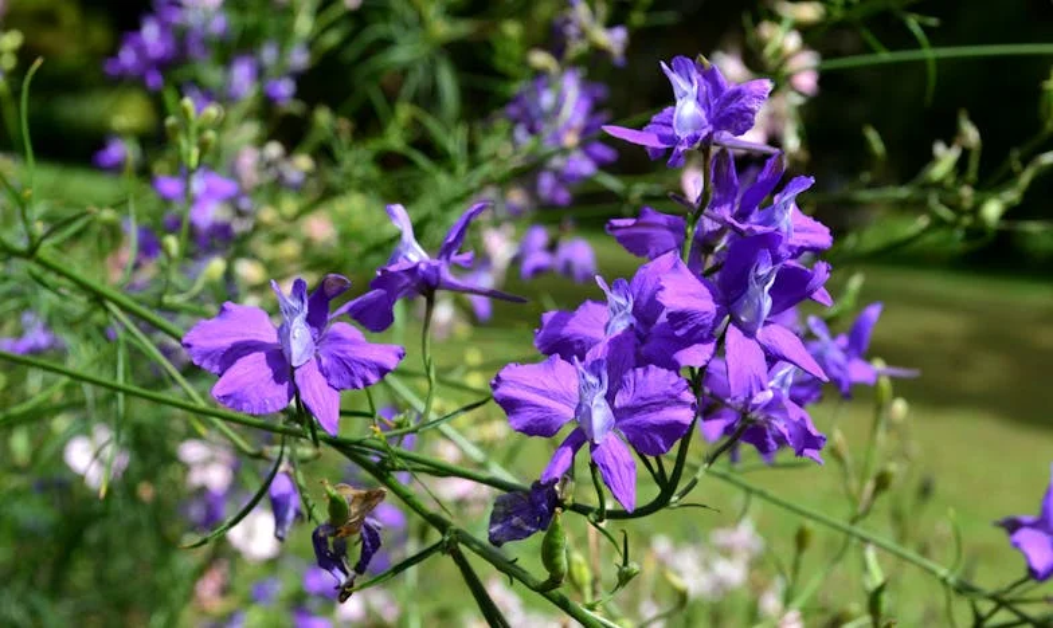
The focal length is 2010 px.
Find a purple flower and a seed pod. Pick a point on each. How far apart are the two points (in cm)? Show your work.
Purple flower: at (288, 353), depth ≈ 31.9 cm
Seed pod: at (555, 549), depth ≈ 29.9 cm
Offset in the image plane ≈ 5.1 cm
Depth offset = 31.9 - 29.9 = 2.0 cm
Straight-line distance = √(offset in the image plane² + depth offset²) = √(5.1² + 2.0²) = 5.5 cm
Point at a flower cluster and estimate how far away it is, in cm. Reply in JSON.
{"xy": [688, 320], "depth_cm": 29.8}
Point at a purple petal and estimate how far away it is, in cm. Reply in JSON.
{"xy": [230, 337], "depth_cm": 32.1}
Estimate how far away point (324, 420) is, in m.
0.309
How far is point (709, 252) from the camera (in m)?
0.326
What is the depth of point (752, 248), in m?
0.308
